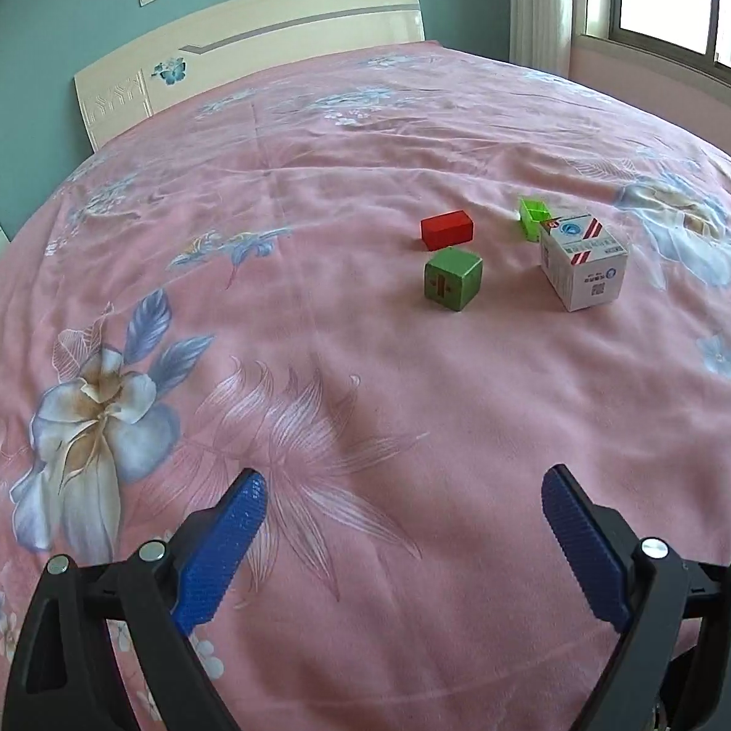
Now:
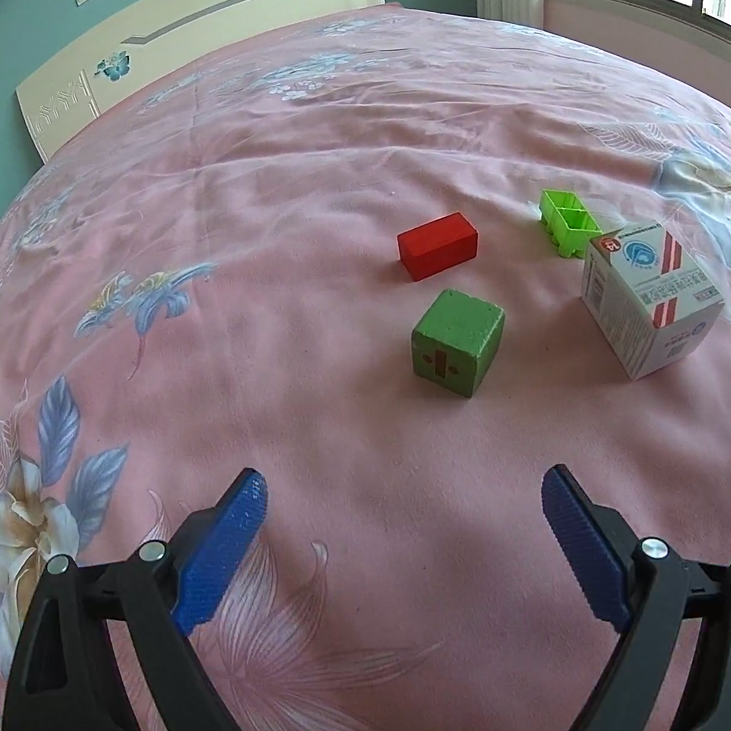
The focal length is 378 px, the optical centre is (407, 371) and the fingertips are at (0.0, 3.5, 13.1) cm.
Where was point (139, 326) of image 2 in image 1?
[234, 260]
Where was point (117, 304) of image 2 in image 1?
[208, 250]
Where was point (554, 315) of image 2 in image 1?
[520, 273]
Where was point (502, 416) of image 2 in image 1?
[478, 320]
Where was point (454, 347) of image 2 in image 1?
[449, 271]
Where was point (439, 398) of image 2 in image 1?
[439, 310]
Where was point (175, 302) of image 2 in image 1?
[263, 247]
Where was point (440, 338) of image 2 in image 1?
[441, 266]
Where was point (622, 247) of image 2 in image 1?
[560, 225]
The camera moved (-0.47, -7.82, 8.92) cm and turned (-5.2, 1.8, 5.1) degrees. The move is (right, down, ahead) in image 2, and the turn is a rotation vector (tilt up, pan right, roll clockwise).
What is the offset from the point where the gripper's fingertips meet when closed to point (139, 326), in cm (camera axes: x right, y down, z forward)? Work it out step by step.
Same point in image 1: (234, 260)
Lens distortion: too large to triangulate
Depth: about 18.9 cm
Right of the camera: about -16.5 cm
Down from the camera: about -2.7 cm
Offset = (right, down, depth) - fingertips = (-16.5, -2.7, 18.9) - (0.0, 3.5, 13.1) = (-16.5, -6.2, 5.8) cm
Between the fingers? no
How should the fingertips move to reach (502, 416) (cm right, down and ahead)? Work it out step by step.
Same point in image 1: (478, 320)
Lens distortion: small
Without the rotation = (478, 320) rotated by (5.2, -1.8, -5.1) degrees = (460, 279)
Shift in y = 279 - 416 = -137 px
Pixels from centre = 279 - 371 = -92 px
Depth = (focal length * move down - pixels from centre * move ahead) / shift = (378 * (-7.82) - (-92) * 8.92) / (-137) = (-2955.96 - (-820.64)) / (-137) = -2135.32 / (-137) = 15.6 cm
Right of the camera = (x - centre x) * depth / focal length = (502 - 407) * 15.6 / 378 = 3.9 cm
Down from the camera = (y - centre y) * depth / focal length = (416 - 371) * 15.6 / 378 = 1.9 cm
Offset = (right, down, depth) - fingertips = (3.9, 1.9, 15.6) - (0.0, 3.5, 13.1) = (3.9, -1.6, 2.5) cm
Between the fingers? no
